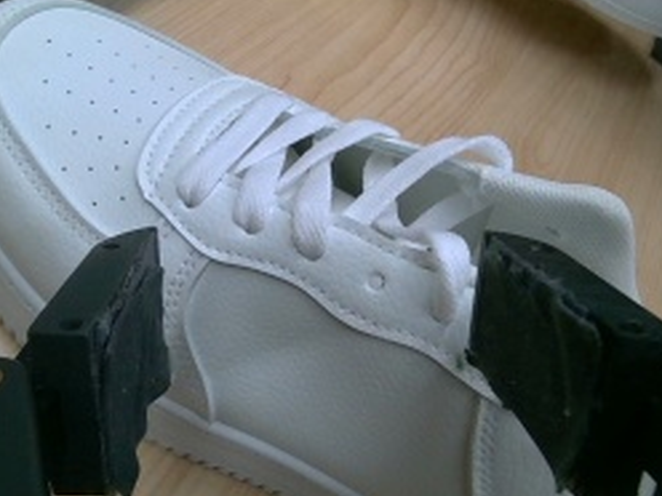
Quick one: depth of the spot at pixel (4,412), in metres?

0.058 m

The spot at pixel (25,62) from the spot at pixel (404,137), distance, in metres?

0.190 m

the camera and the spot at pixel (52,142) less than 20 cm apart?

yes

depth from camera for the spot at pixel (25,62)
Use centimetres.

15.0 cm

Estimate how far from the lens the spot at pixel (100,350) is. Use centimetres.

6.8 cm

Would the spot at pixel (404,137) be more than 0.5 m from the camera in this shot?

no

